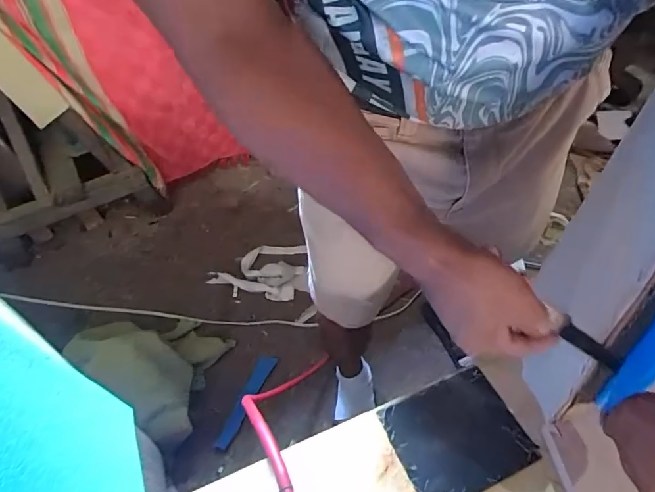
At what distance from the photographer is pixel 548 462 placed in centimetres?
44.0

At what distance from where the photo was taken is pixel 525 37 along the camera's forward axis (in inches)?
10.25

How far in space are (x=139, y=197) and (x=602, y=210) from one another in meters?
1.27

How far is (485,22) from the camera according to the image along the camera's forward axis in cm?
25.4

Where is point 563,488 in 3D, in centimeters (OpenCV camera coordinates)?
(23.6, 24.3, 42.6)

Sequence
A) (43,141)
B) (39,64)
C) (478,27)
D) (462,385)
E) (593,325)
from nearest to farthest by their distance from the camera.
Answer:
1. (478,27)
2. (593,325)
3. (462,385)
4. (39,64)
5. (43,141)

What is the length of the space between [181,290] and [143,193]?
326 mm

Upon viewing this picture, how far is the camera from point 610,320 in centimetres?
36.1

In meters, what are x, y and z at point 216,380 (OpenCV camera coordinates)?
(-0.263, 0.317, 1.002)

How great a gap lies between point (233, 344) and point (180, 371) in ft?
0.49

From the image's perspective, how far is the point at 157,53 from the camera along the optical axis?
4.101 feet

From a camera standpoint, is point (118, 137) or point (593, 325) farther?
point (118, 137)

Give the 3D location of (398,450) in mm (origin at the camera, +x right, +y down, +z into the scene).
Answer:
(76, 218, 453)

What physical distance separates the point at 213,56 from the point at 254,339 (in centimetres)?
91.1

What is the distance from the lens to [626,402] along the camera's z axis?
33.7 cm

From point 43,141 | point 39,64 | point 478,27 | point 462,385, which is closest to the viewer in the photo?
point 478,27

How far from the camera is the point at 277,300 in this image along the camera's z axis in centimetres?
118.5

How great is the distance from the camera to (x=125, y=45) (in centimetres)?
112.9

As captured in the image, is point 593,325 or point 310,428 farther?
point 310,428

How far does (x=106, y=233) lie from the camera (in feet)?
4.26

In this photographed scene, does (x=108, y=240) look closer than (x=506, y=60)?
No

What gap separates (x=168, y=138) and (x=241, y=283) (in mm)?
518

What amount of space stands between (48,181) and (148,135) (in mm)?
287
